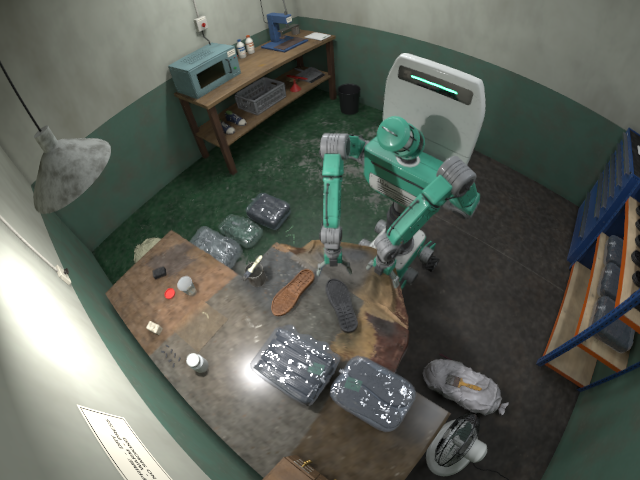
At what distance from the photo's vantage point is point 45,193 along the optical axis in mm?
575

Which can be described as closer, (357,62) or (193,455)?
(193,455)

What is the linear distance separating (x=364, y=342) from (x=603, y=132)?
2.433 m

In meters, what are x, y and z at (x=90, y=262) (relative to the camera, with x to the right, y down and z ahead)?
(-1.777, 0.174, 2.122)

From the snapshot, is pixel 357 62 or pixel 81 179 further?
pixel 357 62

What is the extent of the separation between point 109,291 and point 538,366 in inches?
105.83

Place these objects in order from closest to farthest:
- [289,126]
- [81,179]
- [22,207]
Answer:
[81,179] → [22,207] → [289,126]

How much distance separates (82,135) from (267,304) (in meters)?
1.984

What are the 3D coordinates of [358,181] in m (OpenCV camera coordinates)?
(0.323, -0.491, 2.723)

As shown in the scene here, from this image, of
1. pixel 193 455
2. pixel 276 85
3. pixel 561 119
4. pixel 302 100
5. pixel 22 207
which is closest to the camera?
pixel 193 455

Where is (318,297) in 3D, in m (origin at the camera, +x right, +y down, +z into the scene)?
(-0.007, 0.270, 1.534)

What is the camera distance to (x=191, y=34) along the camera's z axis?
7.456ft

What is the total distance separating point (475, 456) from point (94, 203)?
10.498 feet

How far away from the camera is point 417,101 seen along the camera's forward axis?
123.7cm

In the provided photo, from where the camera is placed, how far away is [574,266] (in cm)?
195.9

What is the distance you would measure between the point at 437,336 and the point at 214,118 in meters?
2.264

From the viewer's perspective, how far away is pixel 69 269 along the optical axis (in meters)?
1.397

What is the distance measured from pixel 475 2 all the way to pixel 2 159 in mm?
3466

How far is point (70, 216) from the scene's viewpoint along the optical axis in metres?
2.207

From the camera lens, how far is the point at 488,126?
101.96 inches

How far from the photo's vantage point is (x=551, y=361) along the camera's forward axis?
63.42 inches

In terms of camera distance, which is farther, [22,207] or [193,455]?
[22,207]

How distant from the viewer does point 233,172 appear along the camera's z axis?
2.881 meters
